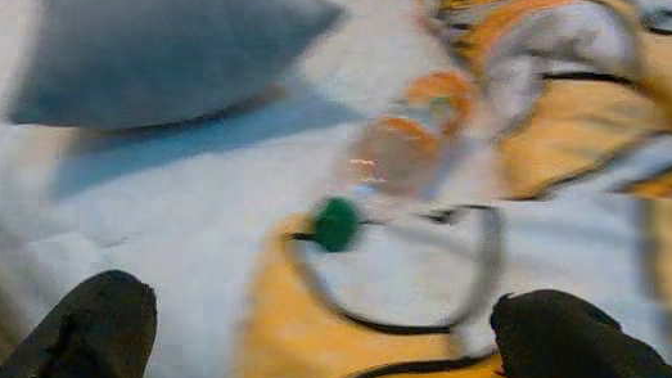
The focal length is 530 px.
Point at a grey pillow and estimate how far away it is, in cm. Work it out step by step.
Pixel: (152, 37)
Opposite edges: (36, 41), (310, 41)
Size in the image = 310 − 36 = 274 px
Actual size ≈ 20.5 cm
Distance = focal length × actual size / size in the image = 530 × 20.5 / 274 = 39.7 cm
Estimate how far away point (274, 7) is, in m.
0.391
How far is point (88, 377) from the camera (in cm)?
7.3
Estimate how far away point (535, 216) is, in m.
0.266
